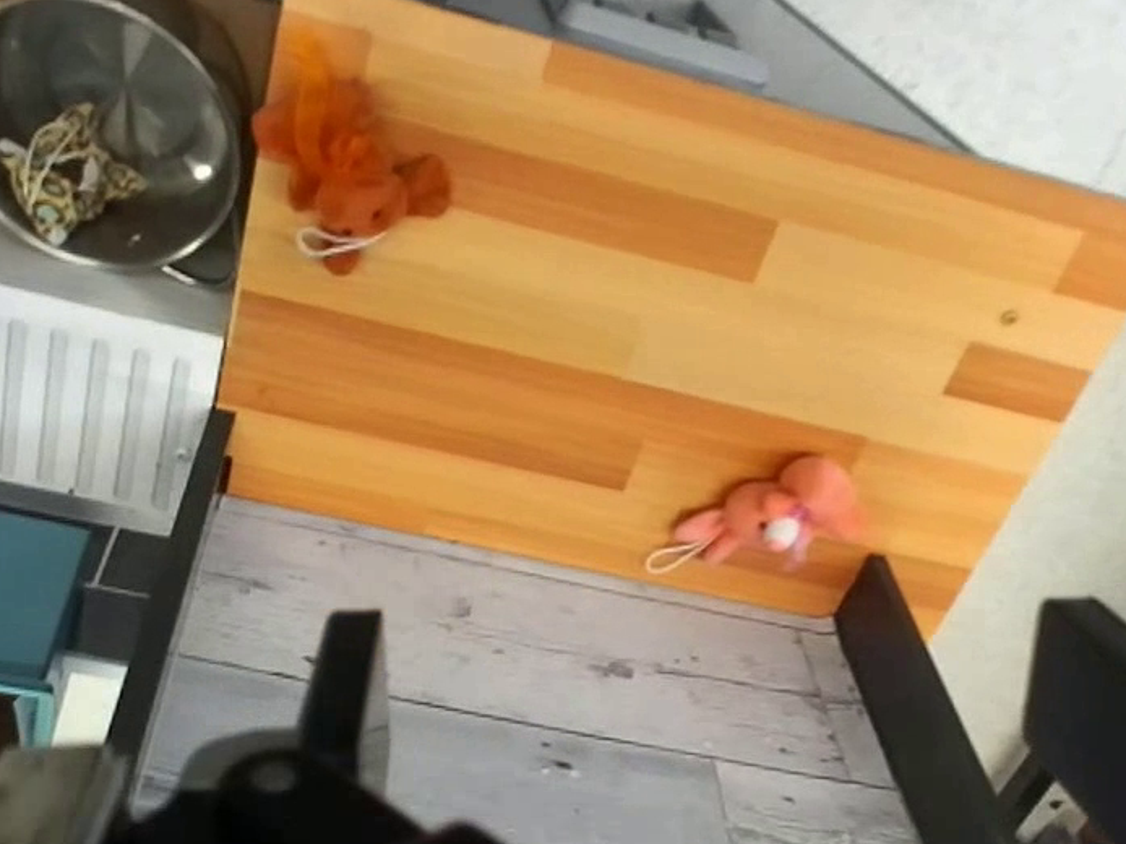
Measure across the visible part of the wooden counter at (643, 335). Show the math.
Physical size: about 37.9 cm
Edge pixels: (250, 226), (1049, 449)
Size in the image = sqrt((1049 - 250)^2 + (449 - 226)^2) = 830 px
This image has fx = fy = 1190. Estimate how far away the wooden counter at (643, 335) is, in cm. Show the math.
Distance from the camera = focal length * physical size / size in the image = 1190 * 37.9 / 830 = 54.3 cm
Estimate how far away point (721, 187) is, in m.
0.492
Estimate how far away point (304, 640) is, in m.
0.508
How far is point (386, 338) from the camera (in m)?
0.528
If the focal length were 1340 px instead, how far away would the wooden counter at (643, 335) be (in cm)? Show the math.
Distance from the camera = focal length * physical size / size in the image = 1340 * 37.9 / 830 = 61.2 cm
